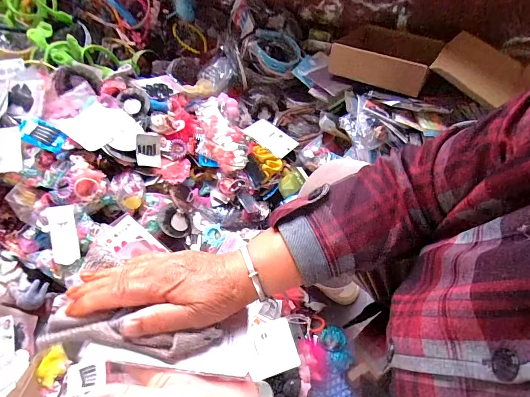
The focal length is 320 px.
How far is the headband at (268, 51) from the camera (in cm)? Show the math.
Endpoints: (247, 49), (301, 50)
True span ~ 16.8 cm
Span in pixels = sqrt((301 - 247)**2 + (50 - 49)**2) = 54 px
Distance = focal length * true span / span in pixels = 320 * 16.8 / 54 = 99.6 cm
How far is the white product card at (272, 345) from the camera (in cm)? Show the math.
Endpoints: (261, 322), (277, 375)
True span ~ 11.2 cm
Span in pixels = sqrt((277 - 261)**2 + (375 - 322)**2) = 55 px
Distance = focal length * true span / span in pixels = 320 * 11.2 / 55 = 65.2 cm
